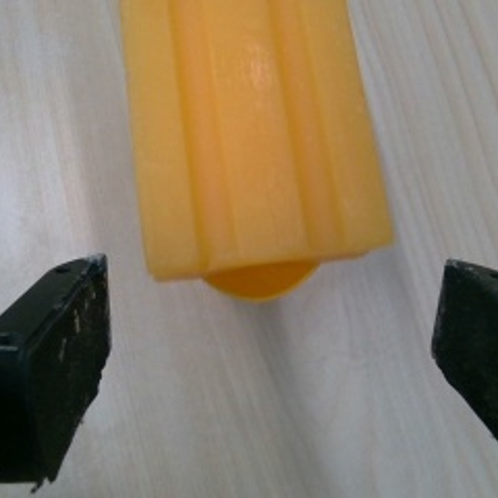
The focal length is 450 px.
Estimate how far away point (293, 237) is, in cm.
12.8
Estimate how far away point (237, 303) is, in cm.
21.0
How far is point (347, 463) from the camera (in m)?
0.20
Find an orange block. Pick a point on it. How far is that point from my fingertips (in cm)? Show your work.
Where the fingertips would meet: at (263, 275), depth ≈ 11.2 cm
Orange block: at (256, 133), depth ≈ 13.2 cm
Forward = object depth - fingertip depth = 13.2 - 11.2 = 2.0 cm
Right of the fingertips ≈ 0.0 cm
Down from the fingertips ≈ -4.0 cm
Straight-line distance = √(forward² + right² + down²) = √(2.0² + 0.0² + (-4.0)²) = 4.5 cm
